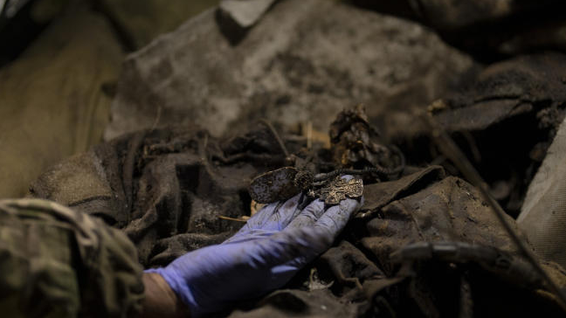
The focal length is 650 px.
Q1. How far does the camera sit from the purple latex glove @ [256, 254]? Report lengths in centimeters. A rough figure will do.
A1. 63 centimeters.

Q2. the spot at [535, 302] further than 110 centimeters from cam
Write 1 for yes and 0 for no.
A2. 0

Q3. Could you figure out which of the spot at [345, 197] and the spot at [180, 294] is farther away?
A3. The spot at [345, 197].

Q4. Determine the distance from the purple latex glove @ [256, 254] to the spot at [180, 294]. Report lengths in centimeters. A rough figure will do.
A4. 8 centimeters.

Q5. Find the distance between the spot at [13, 261] and the camera. Report lengths in centimeters. A rough figure will do.
A5. 51 centimeters.

Q6. How far is the spot at [13, 261] from the spot at [345, 197]? Report lengths in centimeters. A rough figure will do.
A6. 36 centimeters.

